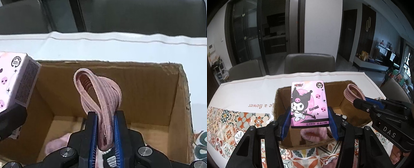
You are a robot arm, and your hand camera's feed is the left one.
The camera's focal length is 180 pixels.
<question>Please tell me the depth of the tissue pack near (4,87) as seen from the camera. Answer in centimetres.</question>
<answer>13.7 centimetres</answer>
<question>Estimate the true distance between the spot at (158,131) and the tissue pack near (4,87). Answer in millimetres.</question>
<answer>252 millimetres</answer>
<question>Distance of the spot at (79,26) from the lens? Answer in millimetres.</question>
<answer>1696 millimetres</answer>
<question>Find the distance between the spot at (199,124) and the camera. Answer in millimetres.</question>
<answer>297 millimetres</answer>
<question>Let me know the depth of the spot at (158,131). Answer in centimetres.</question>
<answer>29.8 centimetres</answer>
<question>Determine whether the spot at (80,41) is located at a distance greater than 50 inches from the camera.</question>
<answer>No</answer>
